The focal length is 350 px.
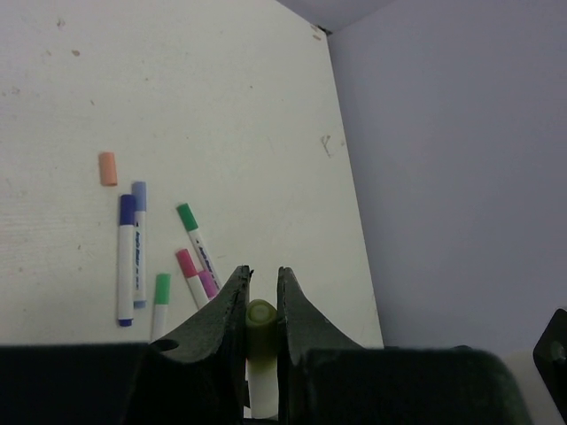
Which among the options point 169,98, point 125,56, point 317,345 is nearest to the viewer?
point 317,345

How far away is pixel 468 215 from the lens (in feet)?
2.17

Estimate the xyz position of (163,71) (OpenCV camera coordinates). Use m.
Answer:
(-0.145, -0.167, 0.397)

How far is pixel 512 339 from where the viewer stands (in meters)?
0.63

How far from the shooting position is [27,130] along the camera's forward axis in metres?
0.28

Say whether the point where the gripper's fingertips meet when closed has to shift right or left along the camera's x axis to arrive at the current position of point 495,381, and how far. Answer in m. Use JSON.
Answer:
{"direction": "right", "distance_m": 0.027}

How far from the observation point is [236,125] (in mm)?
482

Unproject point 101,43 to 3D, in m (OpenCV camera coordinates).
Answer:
(-0.188, -0.172, 0.343)

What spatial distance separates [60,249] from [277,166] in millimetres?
325

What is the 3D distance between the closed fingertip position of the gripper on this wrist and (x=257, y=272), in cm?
32.2

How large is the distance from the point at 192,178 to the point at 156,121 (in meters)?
0.07

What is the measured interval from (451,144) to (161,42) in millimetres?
544

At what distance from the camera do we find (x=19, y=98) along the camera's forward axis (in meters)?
0.28

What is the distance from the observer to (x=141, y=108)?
0.37 meters

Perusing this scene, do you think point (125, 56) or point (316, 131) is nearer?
point (125, 56)

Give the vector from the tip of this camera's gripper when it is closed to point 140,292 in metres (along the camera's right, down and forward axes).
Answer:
(-0.132, 0.049, 0.175)

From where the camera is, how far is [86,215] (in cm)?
30.6

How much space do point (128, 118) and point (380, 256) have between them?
587mm

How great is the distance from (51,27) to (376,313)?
686 mm

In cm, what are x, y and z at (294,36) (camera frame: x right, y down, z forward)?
(1.1, -33.6, 64.6)

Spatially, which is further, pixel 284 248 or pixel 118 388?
pixel 284 248

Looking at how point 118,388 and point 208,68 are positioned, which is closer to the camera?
point 118,388

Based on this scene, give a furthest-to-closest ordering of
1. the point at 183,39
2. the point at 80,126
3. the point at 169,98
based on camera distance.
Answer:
the point at 183,39, the point at 169,98, the point at 80,126

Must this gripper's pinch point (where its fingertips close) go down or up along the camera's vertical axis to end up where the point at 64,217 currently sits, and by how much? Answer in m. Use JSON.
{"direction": "up", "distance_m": 0.023}

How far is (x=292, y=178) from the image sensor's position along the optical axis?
0.57m

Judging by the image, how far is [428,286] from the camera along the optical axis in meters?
0.71

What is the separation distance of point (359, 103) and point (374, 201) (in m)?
0.23
